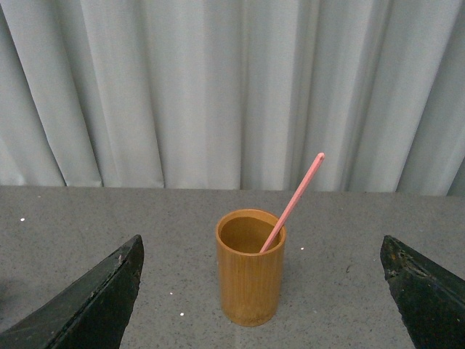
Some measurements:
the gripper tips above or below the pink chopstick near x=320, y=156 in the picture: Below.
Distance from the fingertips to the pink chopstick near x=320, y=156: 21 cm.
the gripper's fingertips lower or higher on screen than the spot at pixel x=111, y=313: Higher.
